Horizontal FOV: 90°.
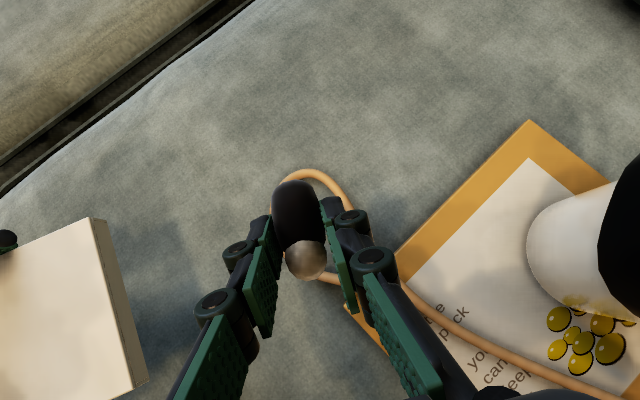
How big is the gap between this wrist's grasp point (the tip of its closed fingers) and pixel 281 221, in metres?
0.015

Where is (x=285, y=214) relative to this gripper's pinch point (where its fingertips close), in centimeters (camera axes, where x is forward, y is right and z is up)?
(0.1, -0.8, 1.4)

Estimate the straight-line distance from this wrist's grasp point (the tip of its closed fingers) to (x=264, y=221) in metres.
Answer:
0.023

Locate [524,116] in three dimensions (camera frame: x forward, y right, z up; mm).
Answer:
(275, 176, 72)

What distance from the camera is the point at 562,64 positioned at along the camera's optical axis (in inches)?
11.12

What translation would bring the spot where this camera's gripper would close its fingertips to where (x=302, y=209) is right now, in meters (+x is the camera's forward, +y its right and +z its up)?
(0.001, 0.001, 0.016)

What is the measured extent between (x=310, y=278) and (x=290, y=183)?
0.053 m

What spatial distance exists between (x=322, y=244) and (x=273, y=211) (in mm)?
32

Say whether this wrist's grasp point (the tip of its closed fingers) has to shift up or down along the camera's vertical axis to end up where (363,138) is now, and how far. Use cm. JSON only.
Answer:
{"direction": "up", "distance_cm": 7.6}

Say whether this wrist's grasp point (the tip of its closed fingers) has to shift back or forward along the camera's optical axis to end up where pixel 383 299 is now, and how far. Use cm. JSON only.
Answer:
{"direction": "back", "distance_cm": 7.9}

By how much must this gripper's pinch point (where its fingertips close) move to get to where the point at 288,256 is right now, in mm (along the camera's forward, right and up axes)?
(-1, -7, -8)

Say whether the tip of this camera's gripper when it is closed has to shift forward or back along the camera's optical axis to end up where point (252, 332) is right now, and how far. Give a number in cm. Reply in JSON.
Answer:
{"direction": "back", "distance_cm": 5.2}

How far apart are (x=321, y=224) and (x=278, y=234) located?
2.4cm

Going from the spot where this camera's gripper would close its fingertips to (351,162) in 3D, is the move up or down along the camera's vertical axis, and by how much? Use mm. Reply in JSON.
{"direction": "up", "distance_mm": 54}

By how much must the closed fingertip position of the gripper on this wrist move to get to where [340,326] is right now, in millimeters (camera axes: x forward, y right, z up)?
(81, 26, -78)

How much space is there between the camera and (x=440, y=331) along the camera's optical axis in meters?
0.232

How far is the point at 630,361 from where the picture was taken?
0.219 m

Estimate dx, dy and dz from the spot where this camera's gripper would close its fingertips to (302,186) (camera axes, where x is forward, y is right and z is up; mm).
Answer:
(7, 0, 29)

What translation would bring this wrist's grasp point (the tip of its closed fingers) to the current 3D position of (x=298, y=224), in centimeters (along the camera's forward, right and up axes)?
(-0.1, -0.1, 0.9)

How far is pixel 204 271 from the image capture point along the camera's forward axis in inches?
10.53
